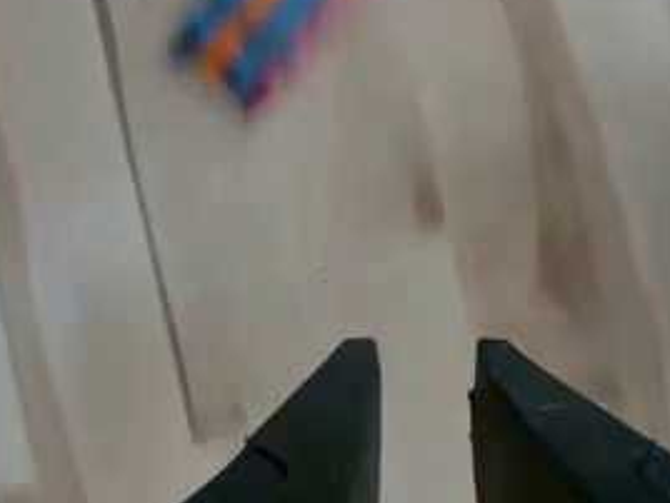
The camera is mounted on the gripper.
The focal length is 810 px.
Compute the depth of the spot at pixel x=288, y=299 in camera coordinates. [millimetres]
About 240 millimeters.
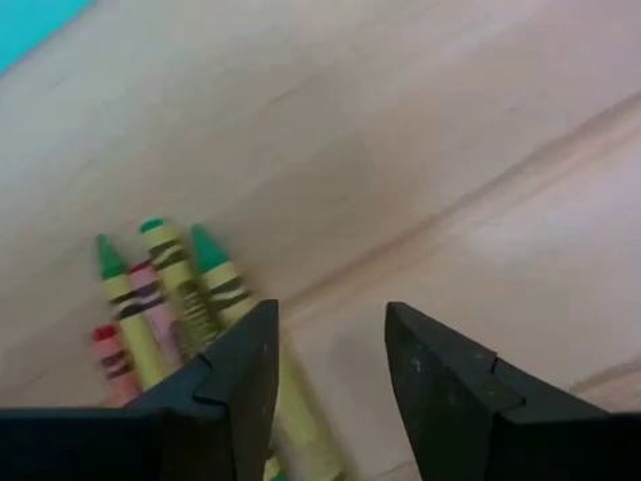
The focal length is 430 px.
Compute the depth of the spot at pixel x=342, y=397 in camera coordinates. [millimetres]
About 122 millimeters.
